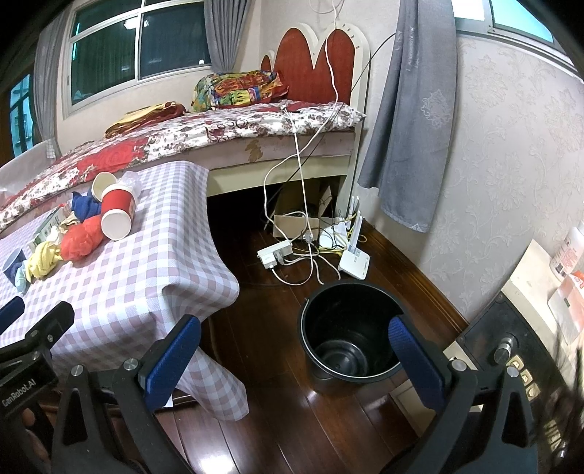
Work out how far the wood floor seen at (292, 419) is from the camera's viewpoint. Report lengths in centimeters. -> 44.8 centimeters
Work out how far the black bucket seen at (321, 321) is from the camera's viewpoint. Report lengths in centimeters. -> 53.7 centimeters
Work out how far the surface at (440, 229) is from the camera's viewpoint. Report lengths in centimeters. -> 63.7 centimeters
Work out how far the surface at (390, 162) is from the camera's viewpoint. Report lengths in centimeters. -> 55.5 centimeters
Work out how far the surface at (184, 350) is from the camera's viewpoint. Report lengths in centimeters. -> 8.8 centimeters
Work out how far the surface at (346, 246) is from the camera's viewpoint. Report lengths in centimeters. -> 87.5 centimeters
